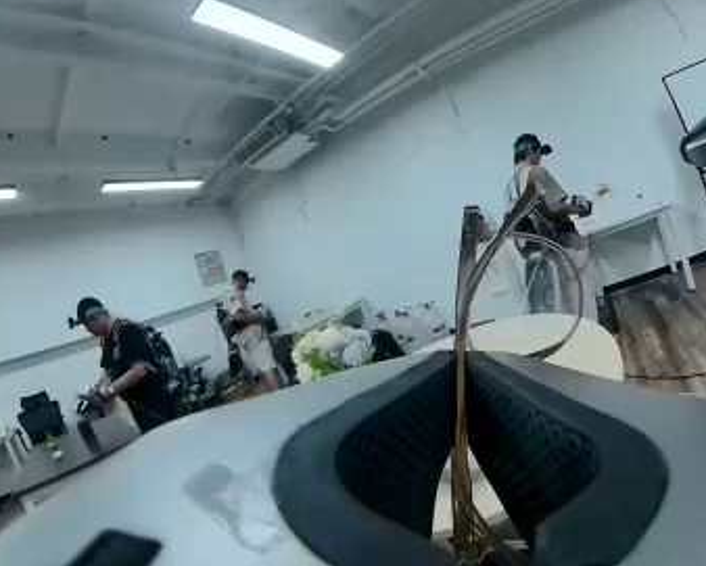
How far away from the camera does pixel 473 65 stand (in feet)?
8.14

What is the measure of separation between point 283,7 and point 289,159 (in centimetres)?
198.4

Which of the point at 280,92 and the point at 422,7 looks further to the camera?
the point at 280,92

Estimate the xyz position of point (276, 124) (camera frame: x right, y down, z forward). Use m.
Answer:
(-0.928, -1.703, 3.311)

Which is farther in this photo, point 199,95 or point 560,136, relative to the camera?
point 199,95

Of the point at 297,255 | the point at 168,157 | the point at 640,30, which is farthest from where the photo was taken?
the point at 297,255

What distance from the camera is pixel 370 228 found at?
148.88 inches

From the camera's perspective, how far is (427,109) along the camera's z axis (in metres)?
2.92

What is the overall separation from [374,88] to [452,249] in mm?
1829

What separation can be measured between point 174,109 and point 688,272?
16.455 ft

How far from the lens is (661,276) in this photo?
6.546 feet

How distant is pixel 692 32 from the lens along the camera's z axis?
107.6 centimetres

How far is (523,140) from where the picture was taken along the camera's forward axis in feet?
5.72

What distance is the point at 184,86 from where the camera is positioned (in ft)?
9.08

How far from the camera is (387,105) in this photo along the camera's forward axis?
3.21m

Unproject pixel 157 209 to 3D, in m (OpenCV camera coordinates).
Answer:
(-2.913, -0.919, 4.520)

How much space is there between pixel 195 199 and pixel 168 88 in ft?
7.71
